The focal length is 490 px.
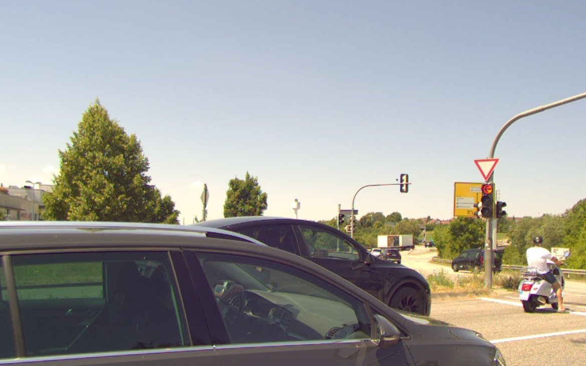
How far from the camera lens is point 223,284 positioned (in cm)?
323

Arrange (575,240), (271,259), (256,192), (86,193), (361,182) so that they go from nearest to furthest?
1. (271,259)
2. (86,193)
3. (361,182)
4. (256,192)
5. (575,240)

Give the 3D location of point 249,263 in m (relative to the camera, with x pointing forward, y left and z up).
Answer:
(2.31, 0.21, -0.37)

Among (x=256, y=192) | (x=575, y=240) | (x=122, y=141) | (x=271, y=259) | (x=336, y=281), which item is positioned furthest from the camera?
(x=575, y=240)

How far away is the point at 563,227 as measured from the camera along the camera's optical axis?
73050 mm

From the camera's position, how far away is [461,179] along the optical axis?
52775 millimetres

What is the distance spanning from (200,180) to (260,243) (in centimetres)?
1567

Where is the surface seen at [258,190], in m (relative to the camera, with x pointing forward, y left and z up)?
(48.98, 3.41, -0.80)

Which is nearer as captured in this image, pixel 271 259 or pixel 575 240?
pixel 271 259

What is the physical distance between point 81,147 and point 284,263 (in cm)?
2654

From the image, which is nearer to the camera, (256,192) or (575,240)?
(256,192)

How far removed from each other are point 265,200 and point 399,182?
15.6 meters

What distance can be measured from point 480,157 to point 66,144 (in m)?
20.7

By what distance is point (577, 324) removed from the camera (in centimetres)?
836

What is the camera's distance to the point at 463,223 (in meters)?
62.6

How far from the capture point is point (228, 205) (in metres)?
47.3

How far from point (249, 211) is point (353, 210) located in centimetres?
1345

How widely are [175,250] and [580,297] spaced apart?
14.4 metres

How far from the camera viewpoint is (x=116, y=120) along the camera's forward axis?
27287mm

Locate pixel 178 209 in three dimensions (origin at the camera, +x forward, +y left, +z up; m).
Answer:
(45.44, 10.65, -2.42)

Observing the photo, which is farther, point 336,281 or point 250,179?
point 250,179

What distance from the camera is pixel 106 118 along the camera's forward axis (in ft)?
86.7

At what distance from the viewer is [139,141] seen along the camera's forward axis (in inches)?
1086
